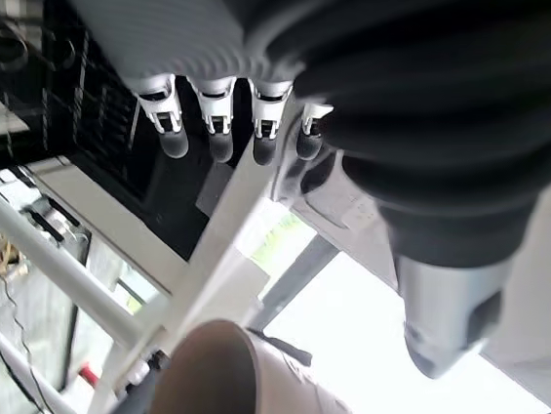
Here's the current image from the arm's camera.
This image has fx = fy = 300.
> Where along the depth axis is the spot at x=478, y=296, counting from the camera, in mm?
93
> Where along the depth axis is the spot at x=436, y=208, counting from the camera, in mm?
62
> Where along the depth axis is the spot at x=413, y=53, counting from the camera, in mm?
47
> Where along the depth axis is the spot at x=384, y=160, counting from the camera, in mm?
62
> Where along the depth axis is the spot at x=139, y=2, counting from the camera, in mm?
61
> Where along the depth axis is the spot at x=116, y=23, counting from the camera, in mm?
68
